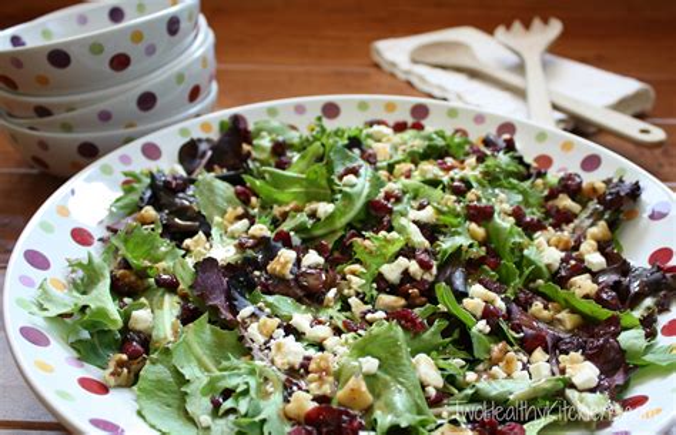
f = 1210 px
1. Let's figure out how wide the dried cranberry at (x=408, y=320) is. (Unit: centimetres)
0.8
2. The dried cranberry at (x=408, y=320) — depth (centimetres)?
48.3
